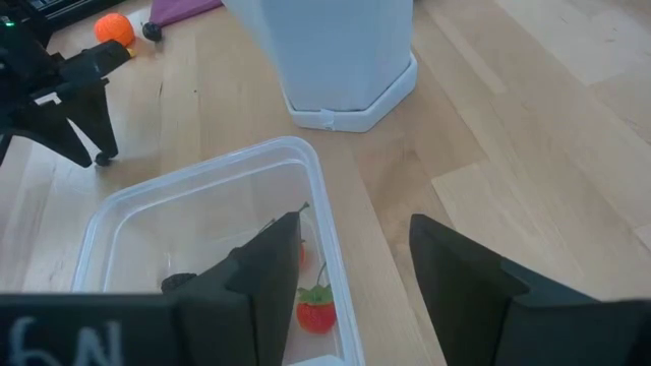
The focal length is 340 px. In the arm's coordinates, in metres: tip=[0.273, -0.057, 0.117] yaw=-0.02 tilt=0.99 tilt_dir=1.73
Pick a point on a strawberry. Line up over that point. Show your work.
Strawberry: at (315, 308)
Going straight down, the gripper lands at: (395, 322)
Offset right in the picture ~ -0.046 m
Offset up in the picture ~ 0.007 m
Picture right, in the arm's axes = (cos(yaw), sin(yaw)) = (cos(-0.02), sin(-0.02)) = (1.000, -0.020)
Picture up, in the arm's axes = (-sin(yaw), cos(yaw)) = (0.020, 1.000)
Move = offset right * picture right + offset up * picture up = -0.046 * (1.000, -0.020) + 0.007 * (0.020, 1.000) = (-0.046, 0.008) m
Goal = tip + move = (0.273, -0.057) + (-0.046, 0.008) = (0.227, -0.049) m
Length of the move = sqrt((-0.046)**2 + 0.008**2) = 0.047 m
Already lined up (within 0.02 m)? 0.047 >= 0.02, so no
